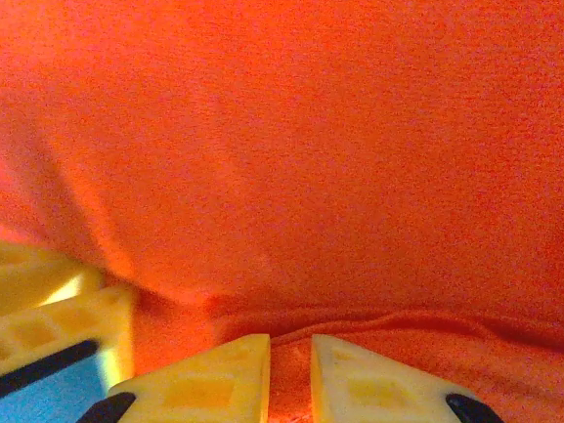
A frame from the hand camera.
Range to the spot at x=255, y=343 in cm?
~8.4 cm
The spot at x=491, y=87 vs the spot at x=312, y=229, which is nearer the lens?
the spot at x=491, y=87
closest to cam between the spot at x=54, y=270 and the spot at x=510, y=381?
the spot at x=510, y=381
Camera-to-spot at x=90, y=188 range in cm?
~12.0 cm
How far is the spot at x=186, y=104 from where the picture was taken in cm?
~10.1 cm
